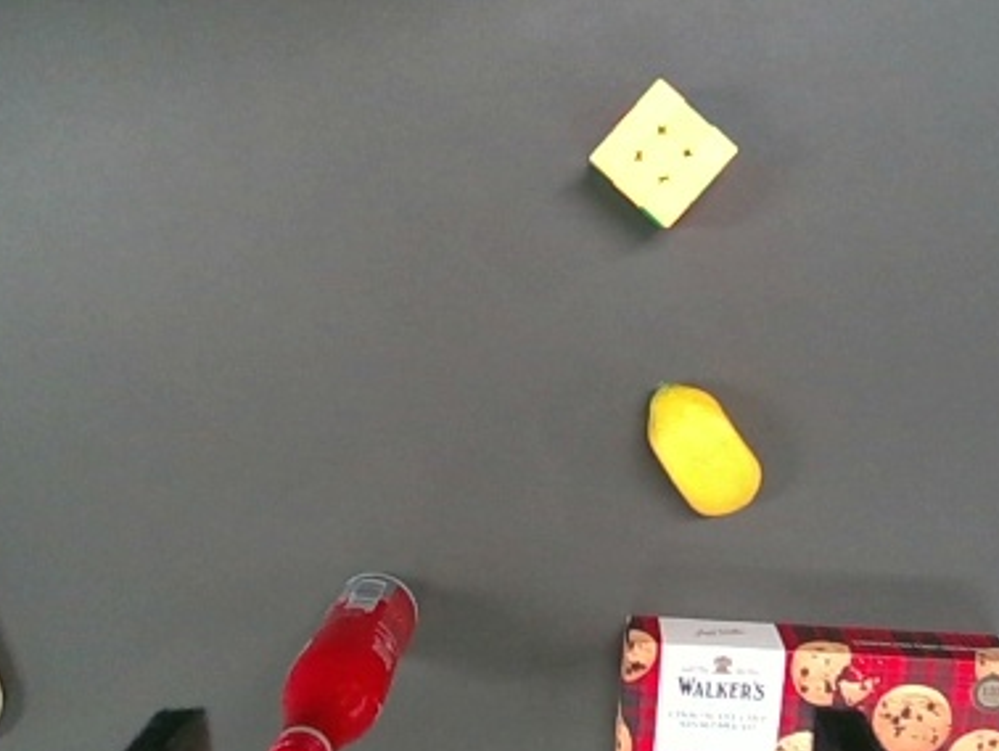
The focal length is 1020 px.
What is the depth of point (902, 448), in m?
0.62
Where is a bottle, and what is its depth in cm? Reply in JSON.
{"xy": [344, 670], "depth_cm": 52.5}
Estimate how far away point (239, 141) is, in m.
0.59
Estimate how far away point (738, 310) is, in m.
0.61
